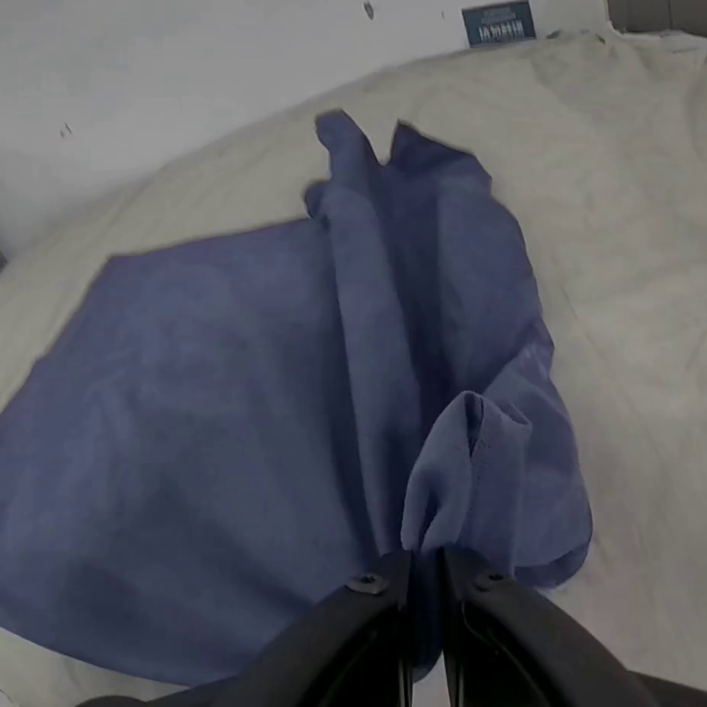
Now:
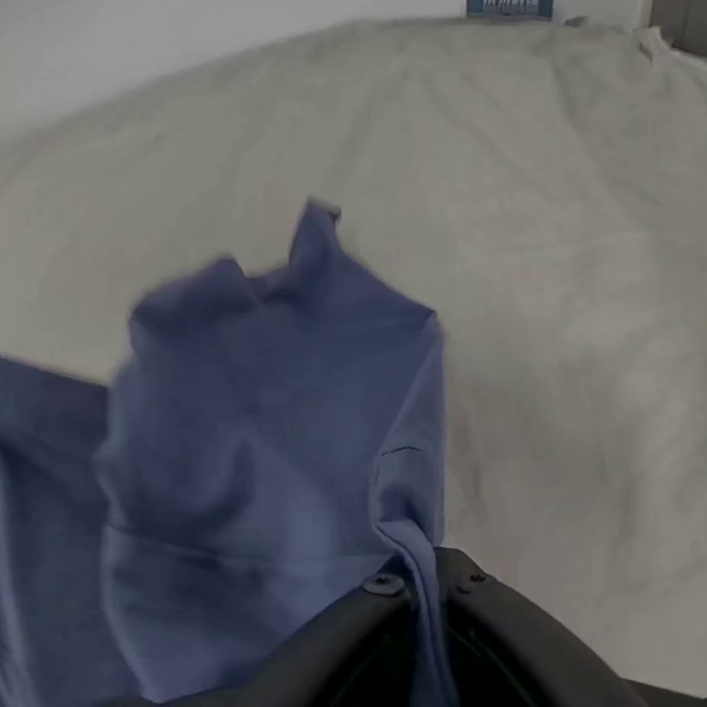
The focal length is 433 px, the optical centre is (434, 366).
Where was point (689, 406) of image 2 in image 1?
[618, 168]
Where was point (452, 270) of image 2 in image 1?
[481, 149]
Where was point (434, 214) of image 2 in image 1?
[467, 134]
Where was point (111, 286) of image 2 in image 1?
[272, 203]
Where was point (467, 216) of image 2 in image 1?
[485, 131]
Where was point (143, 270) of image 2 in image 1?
[293, 192]
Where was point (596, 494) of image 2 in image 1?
[570, 201]
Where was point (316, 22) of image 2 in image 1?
[355, 72]
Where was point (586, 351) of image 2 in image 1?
[557, 160]
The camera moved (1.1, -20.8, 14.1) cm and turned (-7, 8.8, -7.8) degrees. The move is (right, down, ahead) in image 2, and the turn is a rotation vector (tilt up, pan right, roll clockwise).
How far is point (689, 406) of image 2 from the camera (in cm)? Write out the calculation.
Match in image 1: (618, 168)
Lens distortion: too large to triangulate
Estimated depth ≈ 18.2 cm
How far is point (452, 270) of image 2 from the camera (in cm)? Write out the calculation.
Match in image 1: (481, 149)
Lens distortion: too large to triangulate
Estimated depth ≈ 23.4 cm
